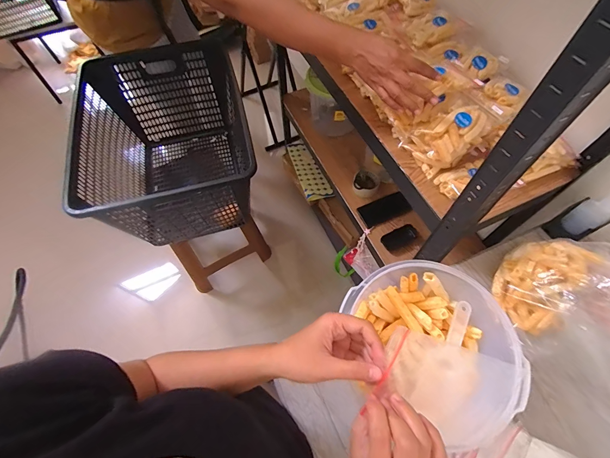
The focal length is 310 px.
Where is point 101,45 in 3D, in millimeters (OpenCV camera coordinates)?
(-634, -569, 961)

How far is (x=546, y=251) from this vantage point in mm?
530

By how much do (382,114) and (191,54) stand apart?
705 mm

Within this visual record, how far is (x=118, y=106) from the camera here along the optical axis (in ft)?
3.48

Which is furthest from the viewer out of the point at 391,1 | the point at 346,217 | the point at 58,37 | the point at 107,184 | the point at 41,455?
the point at 58,37

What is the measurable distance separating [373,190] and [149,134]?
858mm

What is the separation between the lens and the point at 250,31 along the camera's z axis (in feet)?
7.06

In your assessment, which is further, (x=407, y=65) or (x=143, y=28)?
(x=143, y=28)

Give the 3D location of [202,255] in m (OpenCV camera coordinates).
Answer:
(-0.579, 0.152, 1.745)

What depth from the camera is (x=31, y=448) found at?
0.18m

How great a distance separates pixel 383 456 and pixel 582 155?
65.4cm

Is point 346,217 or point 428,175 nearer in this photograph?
point 428,175

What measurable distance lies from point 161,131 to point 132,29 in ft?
1.12

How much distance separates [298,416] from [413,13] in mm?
873

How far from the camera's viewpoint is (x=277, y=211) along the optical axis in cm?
218.7

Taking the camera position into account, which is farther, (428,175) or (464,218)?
(428,175)

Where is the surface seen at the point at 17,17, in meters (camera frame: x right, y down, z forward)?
(-1.537, -1.128, 1.649)

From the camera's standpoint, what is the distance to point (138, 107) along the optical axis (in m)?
1.09

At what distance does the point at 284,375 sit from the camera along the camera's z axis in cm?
31.0

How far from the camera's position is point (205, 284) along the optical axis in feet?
4.62

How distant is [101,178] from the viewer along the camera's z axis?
2.786 ft

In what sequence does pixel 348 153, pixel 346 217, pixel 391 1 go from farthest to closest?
pixel 346 217 → pixel 348 153 → pixel 391 1

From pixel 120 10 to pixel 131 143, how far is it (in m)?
0.40
